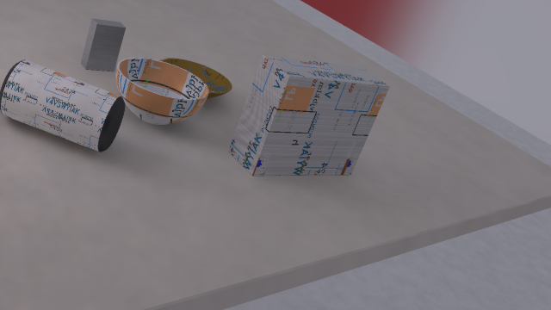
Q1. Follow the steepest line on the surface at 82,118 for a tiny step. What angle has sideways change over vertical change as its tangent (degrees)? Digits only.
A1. 17

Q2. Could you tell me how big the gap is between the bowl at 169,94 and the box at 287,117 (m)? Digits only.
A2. 0.051

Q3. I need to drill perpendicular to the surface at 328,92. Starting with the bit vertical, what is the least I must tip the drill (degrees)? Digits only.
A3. 90

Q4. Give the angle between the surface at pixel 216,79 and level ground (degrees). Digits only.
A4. 44

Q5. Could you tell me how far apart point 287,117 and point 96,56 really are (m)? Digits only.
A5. 0.309

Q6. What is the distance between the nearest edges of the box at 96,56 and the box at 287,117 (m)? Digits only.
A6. 0.230

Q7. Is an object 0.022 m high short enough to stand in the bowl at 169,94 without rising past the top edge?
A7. Yes

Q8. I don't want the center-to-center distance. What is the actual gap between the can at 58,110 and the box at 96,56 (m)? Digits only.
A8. 0.172

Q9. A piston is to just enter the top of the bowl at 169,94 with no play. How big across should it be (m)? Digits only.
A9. 0.115

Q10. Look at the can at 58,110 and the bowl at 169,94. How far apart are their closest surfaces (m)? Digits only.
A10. 0.047

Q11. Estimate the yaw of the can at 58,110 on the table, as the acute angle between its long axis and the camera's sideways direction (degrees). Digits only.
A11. 8

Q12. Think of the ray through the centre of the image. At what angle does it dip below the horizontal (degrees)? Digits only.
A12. 23

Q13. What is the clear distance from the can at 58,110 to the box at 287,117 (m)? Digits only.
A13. 0.151

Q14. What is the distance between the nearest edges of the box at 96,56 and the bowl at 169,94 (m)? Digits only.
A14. 0.073

